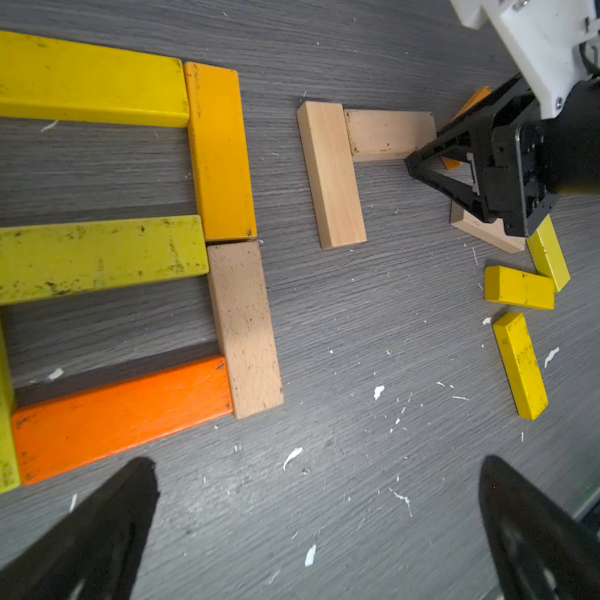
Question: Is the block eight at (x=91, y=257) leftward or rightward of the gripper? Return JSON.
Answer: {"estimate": "left"}

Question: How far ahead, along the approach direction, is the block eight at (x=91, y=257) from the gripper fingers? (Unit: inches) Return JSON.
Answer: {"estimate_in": 3.2}

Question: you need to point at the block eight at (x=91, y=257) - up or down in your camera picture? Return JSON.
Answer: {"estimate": "up"}

